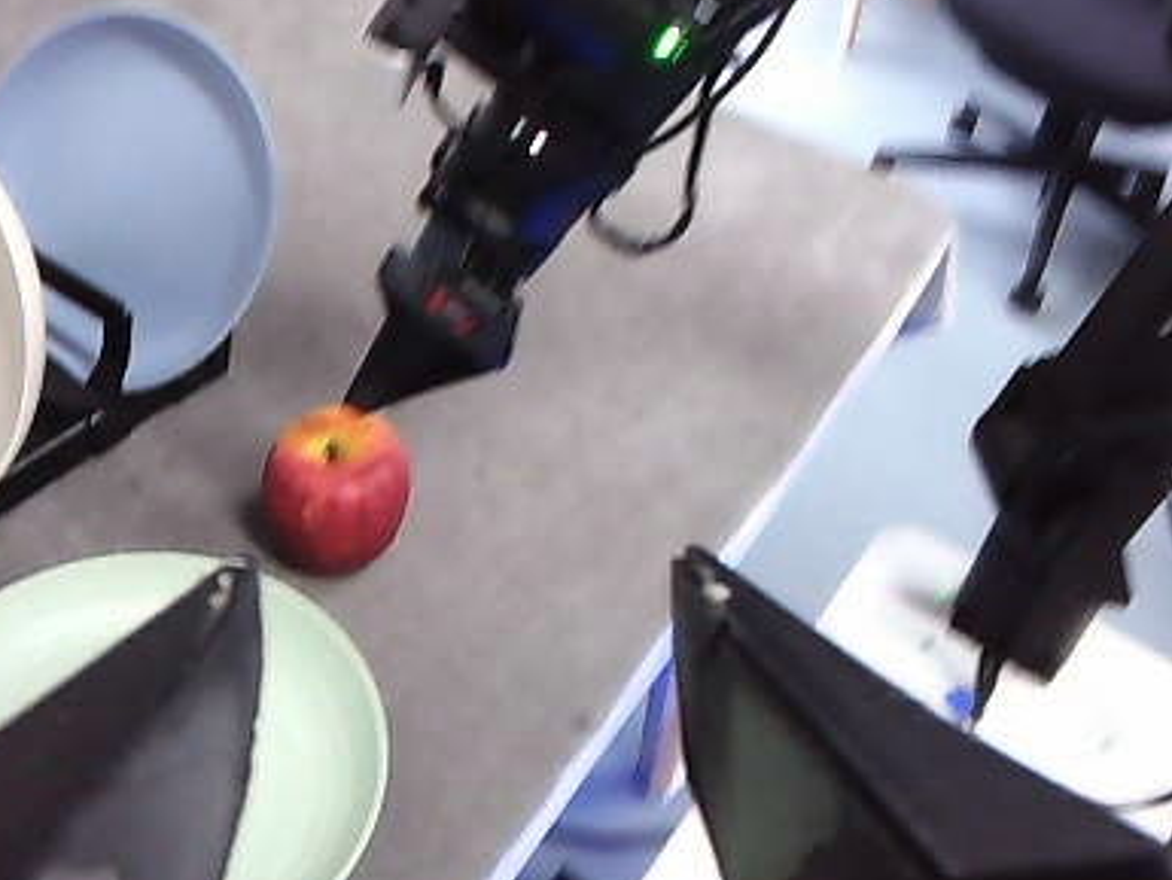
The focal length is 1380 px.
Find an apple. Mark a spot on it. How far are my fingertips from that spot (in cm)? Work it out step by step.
Where the fingertips would meet: pixel (468, 597), depth ≈ 13.3 cm
Apple: pixel (336, 467), depth ≈ 63.9 cm
Forward = object depth - fingertip depth = 63.9 - 13.3 = 50.6 cm
Right of the fingertips ≈ -6.2 cm
Down from the fingertips ≈ 4.2 cm
Straight-line distance = √(forward² + right² + down²) = √(50.6² + (-6.2)² + 4.2²) = 51.2 cm
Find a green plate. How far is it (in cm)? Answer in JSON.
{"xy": [25, 637], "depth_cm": 60.3}
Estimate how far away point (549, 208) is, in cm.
60.3
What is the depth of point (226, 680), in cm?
11.4
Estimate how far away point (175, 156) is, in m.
0.72
